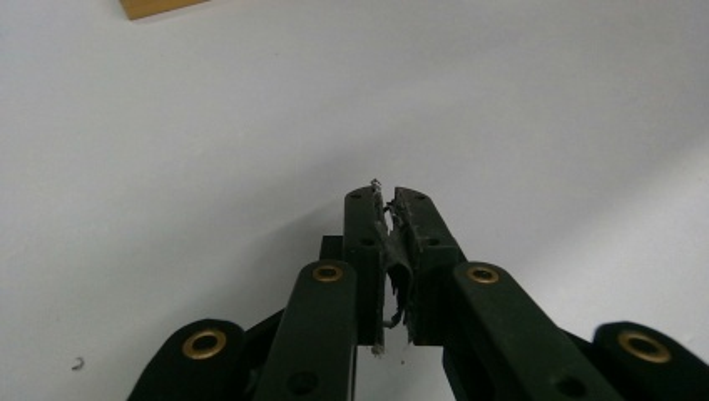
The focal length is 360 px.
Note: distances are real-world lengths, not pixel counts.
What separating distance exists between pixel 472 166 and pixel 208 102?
10.9 centimetres

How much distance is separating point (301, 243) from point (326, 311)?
0.210ft

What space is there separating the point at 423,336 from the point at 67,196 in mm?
121

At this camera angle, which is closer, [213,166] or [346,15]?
[213,166]

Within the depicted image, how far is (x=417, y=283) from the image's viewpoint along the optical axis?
0.078 meters

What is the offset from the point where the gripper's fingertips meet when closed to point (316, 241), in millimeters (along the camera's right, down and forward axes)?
(-23, 8, 13)

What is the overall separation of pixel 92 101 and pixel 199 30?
0.053 meters

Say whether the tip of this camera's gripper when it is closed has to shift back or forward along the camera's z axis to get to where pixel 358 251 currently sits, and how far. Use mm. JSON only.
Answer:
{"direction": "back", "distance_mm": 34}

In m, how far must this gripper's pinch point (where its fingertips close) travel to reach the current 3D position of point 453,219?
0.036

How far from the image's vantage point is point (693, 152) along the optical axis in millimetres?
169

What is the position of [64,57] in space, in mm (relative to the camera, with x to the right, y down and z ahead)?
(-114, -56, 142)

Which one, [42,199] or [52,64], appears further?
[52,64]

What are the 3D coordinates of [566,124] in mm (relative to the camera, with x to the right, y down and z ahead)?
(98, -35, 166)

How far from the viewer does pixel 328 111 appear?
150mm

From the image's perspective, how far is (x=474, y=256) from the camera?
0.430 feet

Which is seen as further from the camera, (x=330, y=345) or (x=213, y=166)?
(x=213, y=166)

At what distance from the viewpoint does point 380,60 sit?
6.52 inches

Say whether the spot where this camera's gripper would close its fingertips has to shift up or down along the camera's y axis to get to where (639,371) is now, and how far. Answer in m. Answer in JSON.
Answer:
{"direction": "down", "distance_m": 0.019}

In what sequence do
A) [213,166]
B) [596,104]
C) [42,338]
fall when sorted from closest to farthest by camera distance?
[42,338], [213,166], [596,104]

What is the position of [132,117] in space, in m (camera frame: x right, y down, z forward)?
(-0.083, -0.031, 0.135)

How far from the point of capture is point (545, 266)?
13.3cm

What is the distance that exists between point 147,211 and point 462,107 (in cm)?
13.2

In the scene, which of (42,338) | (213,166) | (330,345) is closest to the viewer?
(330,345)

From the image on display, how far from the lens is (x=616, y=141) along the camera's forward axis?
0.166 meters

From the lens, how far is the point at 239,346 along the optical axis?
58 millimetres

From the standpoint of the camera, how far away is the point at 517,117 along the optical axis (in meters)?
0.163
